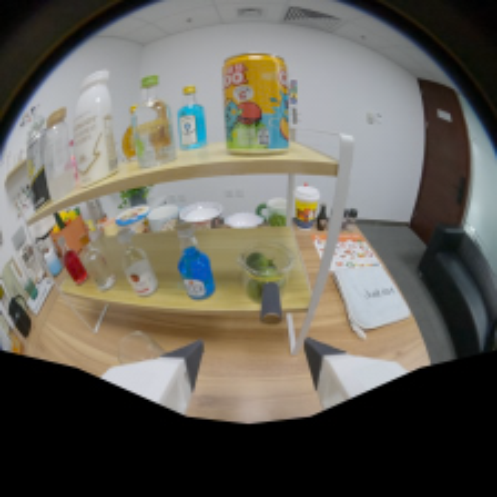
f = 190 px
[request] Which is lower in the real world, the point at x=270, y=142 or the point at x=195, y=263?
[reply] The one that's lower is the point at x=195, y=263.
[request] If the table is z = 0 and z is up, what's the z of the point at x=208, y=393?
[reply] Measured up from the table, the point at x=208, y=393 is at 0.0 centimetres.
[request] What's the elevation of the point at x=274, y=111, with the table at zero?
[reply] Relative to the table, the height of the point at x=274, y=111 is 36.7 centimetres.
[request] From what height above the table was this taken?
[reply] The lens's height over the table is 35.5 centimetres.
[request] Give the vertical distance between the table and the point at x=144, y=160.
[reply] Relative to the table, the height of the point at x=144, y=160 is 33.8 centimetres.
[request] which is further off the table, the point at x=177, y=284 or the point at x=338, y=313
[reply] Of the point at x=177, y=284 and the point at x=338, y=313, the point at x=177, y=284 is higher.
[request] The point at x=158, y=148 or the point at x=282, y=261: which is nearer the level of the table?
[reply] The one that's lower is the point at x=282, y=261.
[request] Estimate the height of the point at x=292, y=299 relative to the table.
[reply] Measured up from the table, the point at x=292, y=299 is at 16.0 centimetres.
